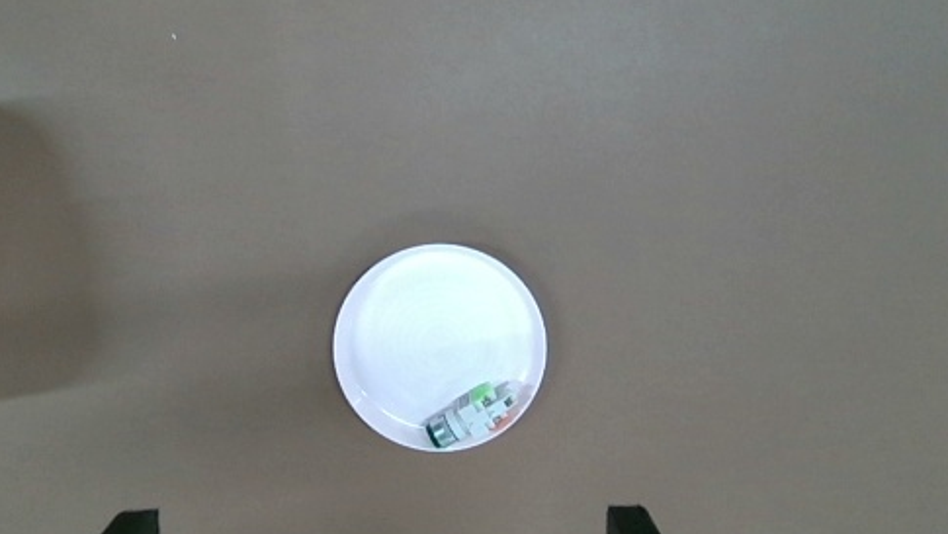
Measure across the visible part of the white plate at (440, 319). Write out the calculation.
Actual size ~ 18.4 cm
Edges: (338, 377), (538, 311)
Apparent size = sqrt((538 - 338)**2 + (377 - 311)**2) = 211 px
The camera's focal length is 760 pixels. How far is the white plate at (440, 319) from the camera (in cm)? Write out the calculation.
Depth = focal length * actual size / apparent size = 760 * 18.4 / 211 = 66.3 cm
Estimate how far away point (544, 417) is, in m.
0.680
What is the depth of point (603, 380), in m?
0.675
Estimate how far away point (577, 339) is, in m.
0.671
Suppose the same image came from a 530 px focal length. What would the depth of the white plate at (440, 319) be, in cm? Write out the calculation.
Depth = focal length * actual size / apparent size = 530 * 18.4 / 211 = 46.2 cm
